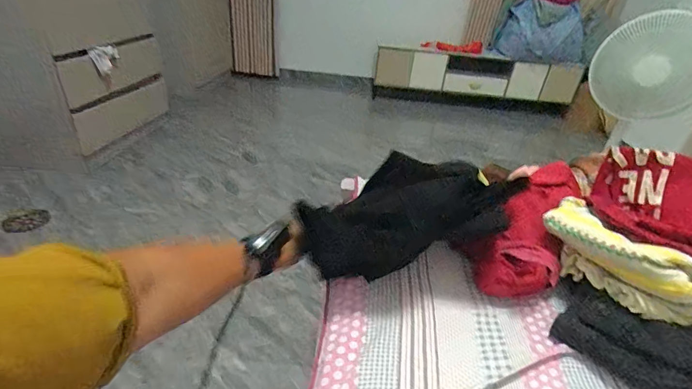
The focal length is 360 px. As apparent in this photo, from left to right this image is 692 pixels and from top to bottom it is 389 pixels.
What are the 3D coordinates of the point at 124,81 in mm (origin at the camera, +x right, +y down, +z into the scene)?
(-260, -132, 421)

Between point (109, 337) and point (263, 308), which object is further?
point (263, 308)

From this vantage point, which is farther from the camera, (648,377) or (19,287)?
(648,377)

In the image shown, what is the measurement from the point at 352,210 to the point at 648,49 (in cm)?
113.1

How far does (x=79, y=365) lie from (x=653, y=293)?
0.62 meters

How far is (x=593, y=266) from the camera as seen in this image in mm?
528

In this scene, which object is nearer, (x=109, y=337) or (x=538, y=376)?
(x=109, y=337)

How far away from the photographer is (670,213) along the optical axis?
569 mm

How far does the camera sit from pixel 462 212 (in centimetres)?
56.4

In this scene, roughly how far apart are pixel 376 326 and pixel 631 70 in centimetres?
120.7

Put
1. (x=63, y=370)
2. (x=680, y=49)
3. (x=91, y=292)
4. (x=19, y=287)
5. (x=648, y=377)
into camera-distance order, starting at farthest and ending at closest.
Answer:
(x=680, y=49), (x=648, y=377), (x=91, y=292), (x=63, y=370), (x=19, y=287)

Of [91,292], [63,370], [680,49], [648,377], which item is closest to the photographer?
[63,370]

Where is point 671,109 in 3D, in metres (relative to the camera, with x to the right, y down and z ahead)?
(1.003, -0.261, 1.105)

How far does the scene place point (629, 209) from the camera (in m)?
0.61

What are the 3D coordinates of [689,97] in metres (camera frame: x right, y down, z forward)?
(1.016, -0.285, 1.061)

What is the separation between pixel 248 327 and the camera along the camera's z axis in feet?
3.47

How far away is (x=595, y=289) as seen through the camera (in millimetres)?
523

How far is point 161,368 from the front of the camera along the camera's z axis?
0.91 meters

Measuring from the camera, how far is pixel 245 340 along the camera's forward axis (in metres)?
1.02

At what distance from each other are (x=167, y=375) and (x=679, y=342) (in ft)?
3.27

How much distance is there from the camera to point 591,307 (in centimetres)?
49.9

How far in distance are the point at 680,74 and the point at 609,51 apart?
196 mm

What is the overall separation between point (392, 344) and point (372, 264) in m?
0.13
